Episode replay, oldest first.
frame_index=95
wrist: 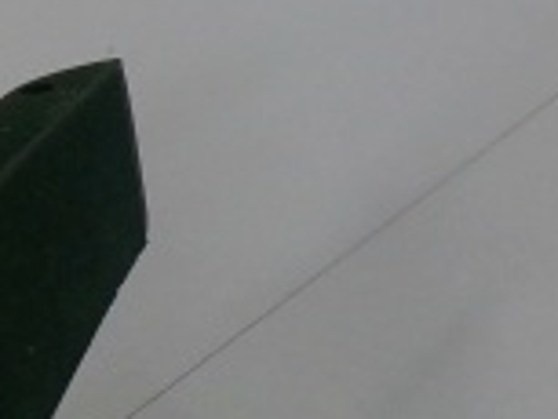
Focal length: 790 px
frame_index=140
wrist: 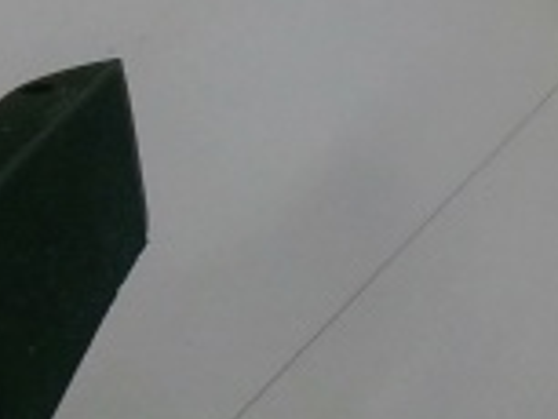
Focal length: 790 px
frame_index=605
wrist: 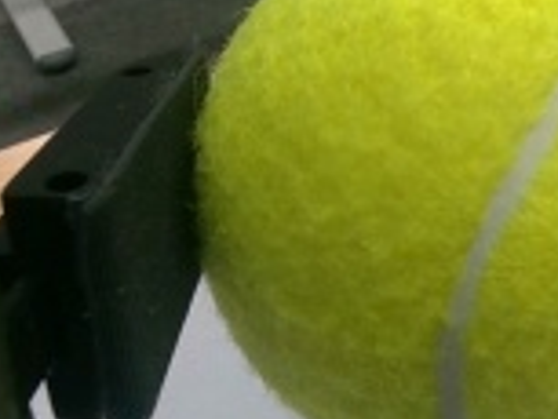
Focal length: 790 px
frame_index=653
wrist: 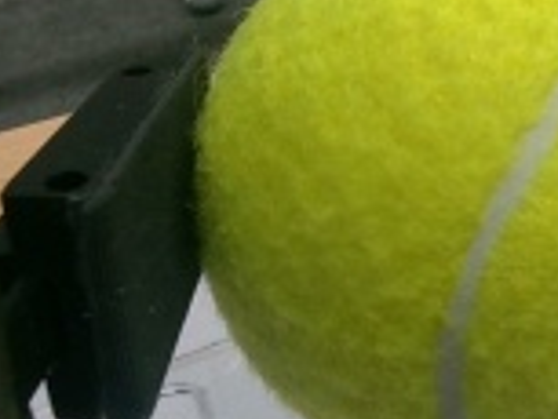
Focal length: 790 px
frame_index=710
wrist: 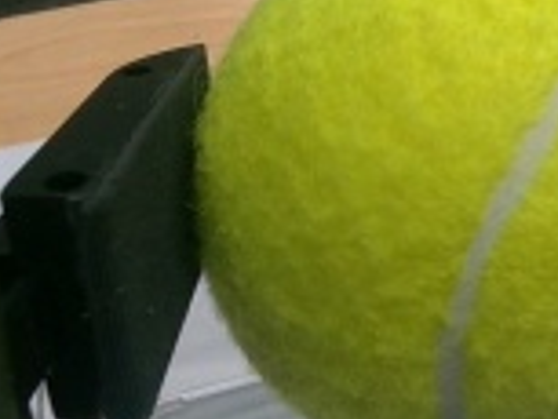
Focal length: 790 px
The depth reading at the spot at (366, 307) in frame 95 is 7.9 inches.
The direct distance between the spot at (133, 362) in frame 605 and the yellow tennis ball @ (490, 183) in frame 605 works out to 1.7 inches.
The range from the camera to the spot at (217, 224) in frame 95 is 8.3 inches.
